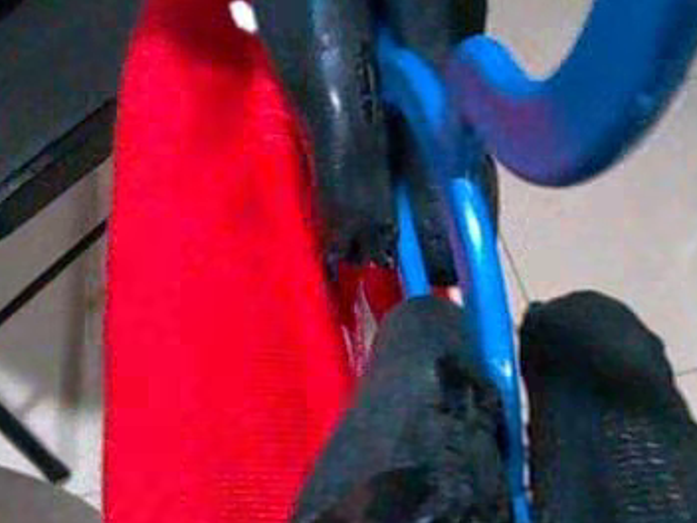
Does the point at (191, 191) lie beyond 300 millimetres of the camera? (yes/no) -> No
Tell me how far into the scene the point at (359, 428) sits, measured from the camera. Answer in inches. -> 2.7 inches
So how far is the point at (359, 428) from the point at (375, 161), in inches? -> 2.0 inches
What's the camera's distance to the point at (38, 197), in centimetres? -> 72.2 centimetres
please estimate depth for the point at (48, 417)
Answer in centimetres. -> 94.4 centimetres
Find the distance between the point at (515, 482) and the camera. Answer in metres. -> 0.069 metres
